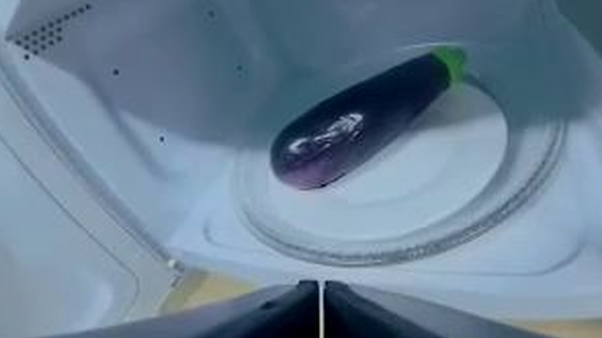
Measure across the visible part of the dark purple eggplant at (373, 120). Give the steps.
Actual size ≈ 4.1 cm
Edge pixels: (350, 86), (388, 142)
Size in pixels = √((388 - 350)² + (142 - 86)²) = 68 px
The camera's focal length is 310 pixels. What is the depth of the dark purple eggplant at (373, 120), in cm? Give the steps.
Distance from the camera = focal length · actual size / size in pixels = 310 · 4.1 / 68 = 18.7 cm
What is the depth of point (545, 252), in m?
0.11
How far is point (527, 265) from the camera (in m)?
0.11
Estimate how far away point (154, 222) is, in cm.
21.1
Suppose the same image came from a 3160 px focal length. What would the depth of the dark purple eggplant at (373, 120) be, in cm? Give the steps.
Distance from the camera = focal length · actual size / size in pixels = 3160 · 4.1 / 68 = 190.5 cm
